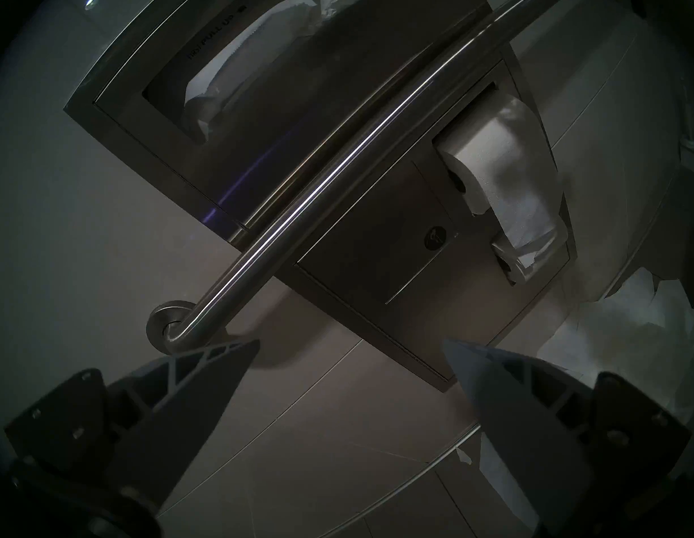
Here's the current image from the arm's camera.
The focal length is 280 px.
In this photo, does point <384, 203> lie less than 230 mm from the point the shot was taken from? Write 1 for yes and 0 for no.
0
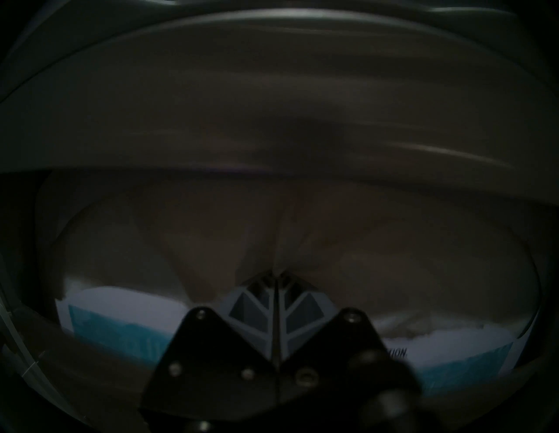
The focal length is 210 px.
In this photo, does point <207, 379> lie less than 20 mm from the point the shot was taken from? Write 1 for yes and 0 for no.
0
